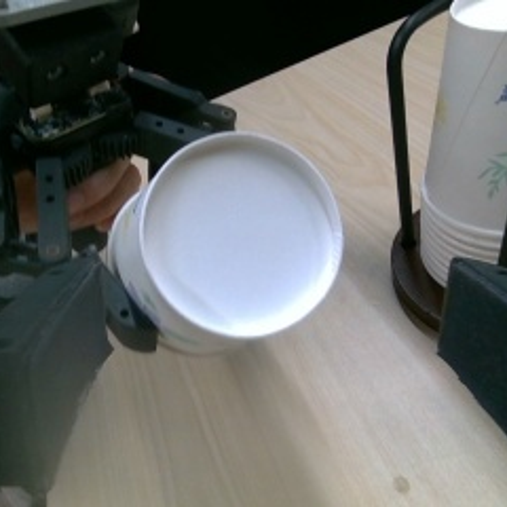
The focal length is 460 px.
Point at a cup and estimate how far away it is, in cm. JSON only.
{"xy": [227, 237], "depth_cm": 11.8}
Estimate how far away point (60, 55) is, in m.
0.169
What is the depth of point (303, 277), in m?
0.121
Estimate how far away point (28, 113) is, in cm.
18.8
